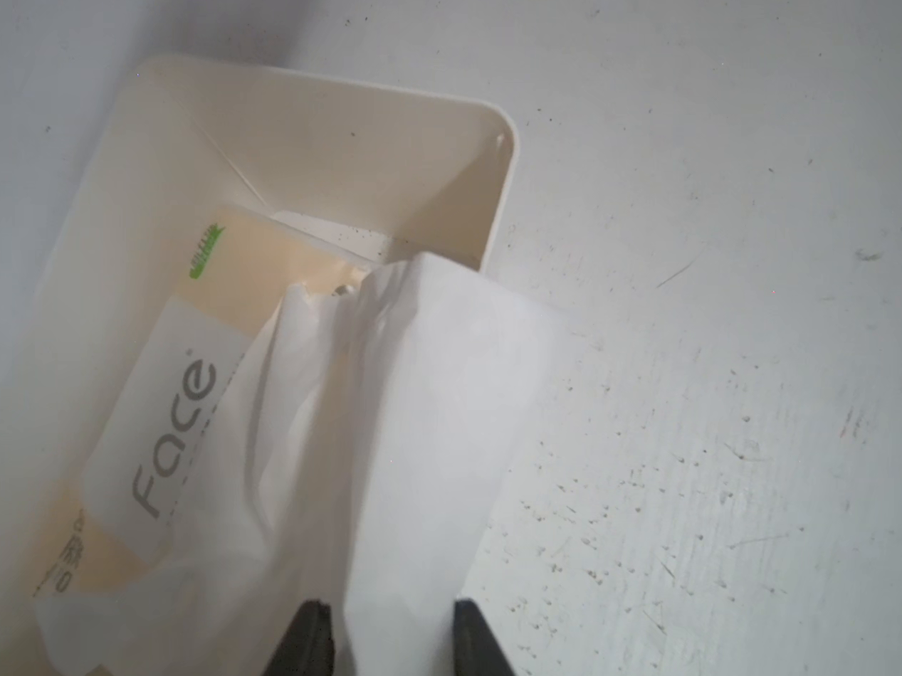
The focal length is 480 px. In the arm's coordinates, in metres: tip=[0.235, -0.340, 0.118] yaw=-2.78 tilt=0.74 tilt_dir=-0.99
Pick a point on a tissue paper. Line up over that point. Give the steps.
Tissue paper: pixel (427, 413)
Where the gripper would land: (391, 620)
Error right in the image ~ 0.009 m
Error up in the image ~ 0.036 m
Image right, in the arm's axes = (cos(yaw), sin(yaw)) = (cos(-2.78), sin(-2.78)) = (-0.935, -0.354)
Image up, in the arm's axes = (-sin(yaw), cos(yaw)) = (0.354, -0.935)
Move = error right * image right + error up * image up = 0.009 * (-0.935, -0.354) + 0.036 * (0.354, -0.935) = (0.004, -0.037) m
Goal = tip + move = (0.235, -0.340) + (0.004, -0.037) = (0.239, -0.377) m
Length of the move = sqrt(0.004**2 + (-0.037)**2) = 0.037 m
Lined up before the move (within 0.02 m)? 0.037 >= 0.02, so no
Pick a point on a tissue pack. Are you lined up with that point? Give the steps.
Tissue pack: pixel (174, 443)
Where the gripper would land: (391, 620)
Error right in the image ~ -0.074 m
Error up in the image ~ 0.036 m
Image right, in the arm's axes = (cos(yaw), sin(yaw)) = (cos(-2.78), sin(-2.78)) = (-0.935, -0.354)
Image up, in the arm's axes = (-sin(yaw), cos(yaw)) = (0.354, -0.935)
Move = error right * image right + error up * image up = -0.074 * (-0.935, -0.354) + 0.036 * (0.354, -0.935) = (0.082, -0.007) m
Goal = tip + move = (0.235, -0.340) + (0.082, -0.007) = (0.317, -0.347) m
Length of the move = sqrt(0.082**2 + (-0.007)**2) = 0.082 m
Lined up (within 0.02 m)? 0.082 >= 0.02, so no
